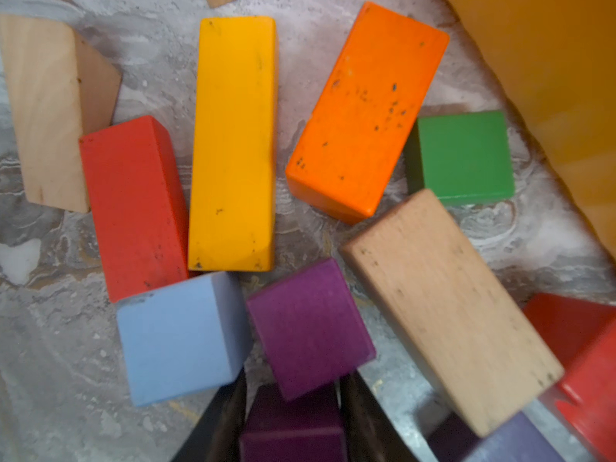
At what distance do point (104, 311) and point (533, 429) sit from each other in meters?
0.158

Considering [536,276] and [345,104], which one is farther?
[536,276]

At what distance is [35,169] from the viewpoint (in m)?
0.099

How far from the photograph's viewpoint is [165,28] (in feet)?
0.366

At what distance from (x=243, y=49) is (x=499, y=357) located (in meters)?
0.124

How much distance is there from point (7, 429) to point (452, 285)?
17.4 centimetres

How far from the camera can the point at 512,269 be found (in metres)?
0.105

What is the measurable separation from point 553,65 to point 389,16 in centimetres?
5.1

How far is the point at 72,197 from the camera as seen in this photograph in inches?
4.01

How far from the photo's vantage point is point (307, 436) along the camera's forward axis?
0.070 m

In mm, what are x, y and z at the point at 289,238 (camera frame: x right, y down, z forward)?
(-8, 3, 105)

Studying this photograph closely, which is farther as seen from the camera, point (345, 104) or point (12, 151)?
point (12, 151)

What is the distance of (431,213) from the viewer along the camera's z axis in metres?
0.076

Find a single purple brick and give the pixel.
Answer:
(292, 438)

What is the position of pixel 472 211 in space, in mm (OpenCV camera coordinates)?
(65, -7, 106)

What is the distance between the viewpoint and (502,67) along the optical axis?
0.319 feet

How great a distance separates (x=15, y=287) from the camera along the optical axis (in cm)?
10.3
